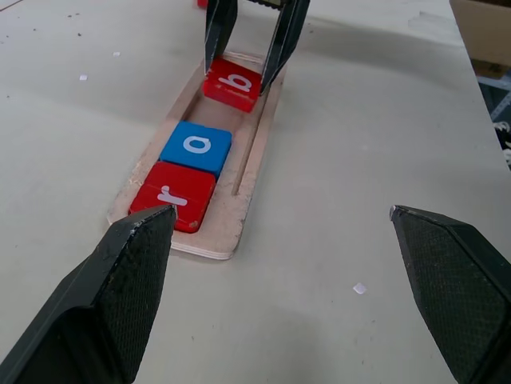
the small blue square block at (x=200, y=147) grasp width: 3.2 cm
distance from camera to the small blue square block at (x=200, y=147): 16.3 cm
